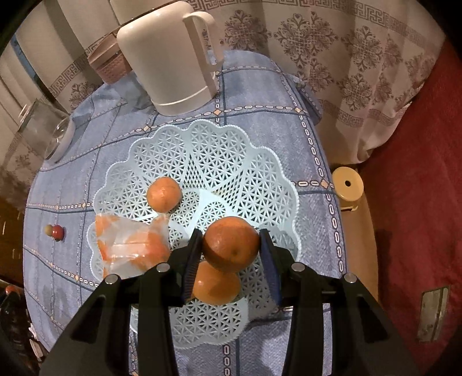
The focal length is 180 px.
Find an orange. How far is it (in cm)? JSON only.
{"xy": [231, 242], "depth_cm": 10.6}
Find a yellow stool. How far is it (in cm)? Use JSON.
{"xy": [348, 184], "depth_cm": 75.4}
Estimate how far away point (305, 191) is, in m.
0.187
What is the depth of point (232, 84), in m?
0.281
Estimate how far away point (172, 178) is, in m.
0.189
